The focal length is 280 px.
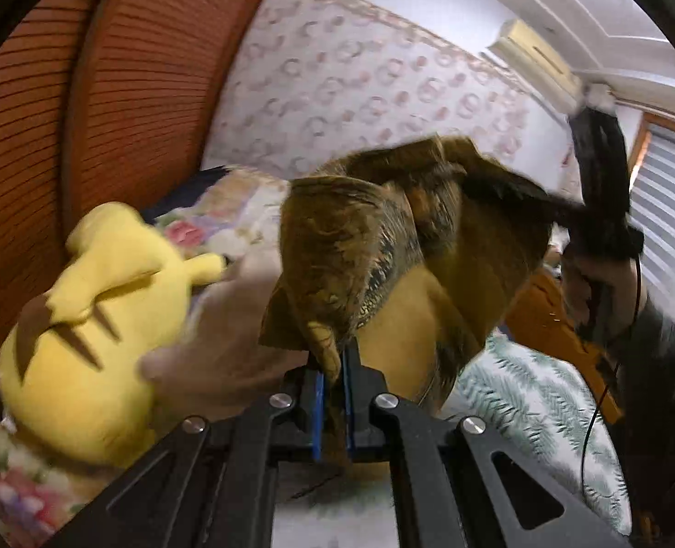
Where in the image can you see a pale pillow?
(228, 343)

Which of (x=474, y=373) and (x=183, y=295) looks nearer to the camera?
(x=474, y=373)

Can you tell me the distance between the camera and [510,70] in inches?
56.24

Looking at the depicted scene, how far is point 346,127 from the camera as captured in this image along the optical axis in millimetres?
1777

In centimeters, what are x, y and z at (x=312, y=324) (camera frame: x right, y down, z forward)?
(-0.8, 1.6, 8.9)

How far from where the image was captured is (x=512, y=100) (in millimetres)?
1568

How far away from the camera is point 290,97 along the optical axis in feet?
5.399

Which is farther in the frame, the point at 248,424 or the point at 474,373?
the point at 474,373

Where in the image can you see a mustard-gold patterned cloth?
(397, 242)

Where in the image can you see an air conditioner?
(540,63)

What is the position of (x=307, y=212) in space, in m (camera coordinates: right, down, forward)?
(-0.009, -0.019, 0.085)

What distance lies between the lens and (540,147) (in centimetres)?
176.0

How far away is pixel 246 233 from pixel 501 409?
0.763 metres

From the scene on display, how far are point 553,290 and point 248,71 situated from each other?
2.445m

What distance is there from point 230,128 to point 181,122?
3.812 feet

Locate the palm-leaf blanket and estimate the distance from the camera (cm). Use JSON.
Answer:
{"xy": [536, 398], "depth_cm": 29.0}

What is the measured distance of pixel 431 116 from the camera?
1.722 meters

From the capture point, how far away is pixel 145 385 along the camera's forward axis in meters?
0.255

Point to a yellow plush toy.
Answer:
[90,325]

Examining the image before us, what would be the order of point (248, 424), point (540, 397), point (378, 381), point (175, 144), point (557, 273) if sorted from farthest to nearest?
point (557, 273)
point (175, 144)
point (540, 397)
point (378, 381)
point (248, 424)

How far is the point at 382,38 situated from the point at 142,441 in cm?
221.9

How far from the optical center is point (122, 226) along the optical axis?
10.81 inches
